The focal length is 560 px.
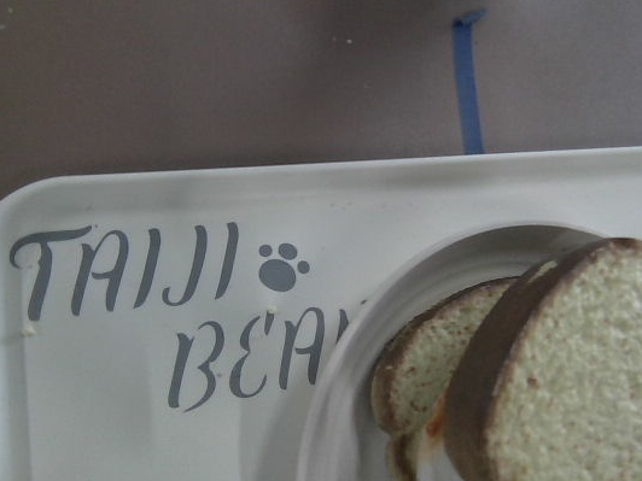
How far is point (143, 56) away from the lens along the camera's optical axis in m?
0.23

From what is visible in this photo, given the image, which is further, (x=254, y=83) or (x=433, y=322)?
(x=254, y=83)

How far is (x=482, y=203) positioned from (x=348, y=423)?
112 mm

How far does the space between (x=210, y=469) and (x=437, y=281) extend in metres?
0.11

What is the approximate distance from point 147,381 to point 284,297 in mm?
58

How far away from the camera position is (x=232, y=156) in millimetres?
228

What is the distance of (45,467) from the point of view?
0.19 metres

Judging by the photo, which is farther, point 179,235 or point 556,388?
point 179,235

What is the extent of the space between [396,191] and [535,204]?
67 millimetres

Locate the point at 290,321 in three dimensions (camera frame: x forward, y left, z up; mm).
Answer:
(218, 12, -31)

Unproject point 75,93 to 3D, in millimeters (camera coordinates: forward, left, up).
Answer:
(218, 95, 57)

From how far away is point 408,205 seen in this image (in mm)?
240

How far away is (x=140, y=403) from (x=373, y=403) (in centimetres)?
8.4

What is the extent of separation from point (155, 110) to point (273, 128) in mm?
47

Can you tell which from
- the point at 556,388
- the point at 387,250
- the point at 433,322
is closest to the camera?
the point at 556,388

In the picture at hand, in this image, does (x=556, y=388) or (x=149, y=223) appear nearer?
(x=556, y=388)

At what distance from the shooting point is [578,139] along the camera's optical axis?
0.27m

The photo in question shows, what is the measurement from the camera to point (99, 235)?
0.21 m

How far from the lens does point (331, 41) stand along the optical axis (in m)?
0.25

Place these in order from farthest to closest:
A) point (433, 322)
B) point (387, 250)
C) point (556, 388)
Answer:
point (387, 250) → point (433, 322) → point (556, 388)

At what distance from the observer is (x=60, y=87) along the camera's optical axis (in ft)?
0.71

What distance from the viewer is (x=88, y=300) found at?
202 mm

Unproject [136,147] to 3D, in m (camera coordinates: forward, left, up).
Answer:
(0.220, 0.072, 0.036)
